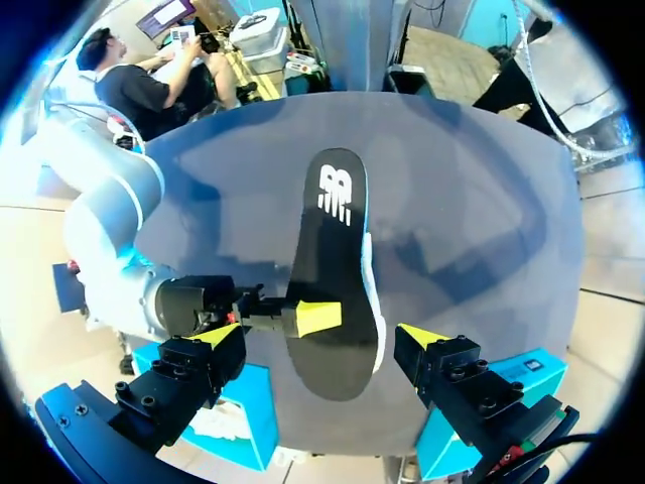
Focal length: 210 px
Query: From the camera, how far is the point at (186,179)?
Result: Roughly 18.1 in
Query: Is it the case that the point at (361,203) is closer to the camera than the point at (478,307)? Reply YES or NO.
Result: YES
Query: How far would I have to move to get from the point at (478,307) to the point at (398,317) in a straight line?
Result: Roughly 7.4 in
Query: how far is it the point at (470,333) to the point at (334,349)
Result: Roughly 14.7 in
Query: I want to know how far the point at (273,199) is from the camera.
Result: Roughly 16.6 in
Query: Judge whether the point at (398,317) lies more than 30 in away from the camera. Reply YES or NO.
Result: NO
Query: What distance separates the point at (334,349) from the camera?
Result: Roughly 7.2 in
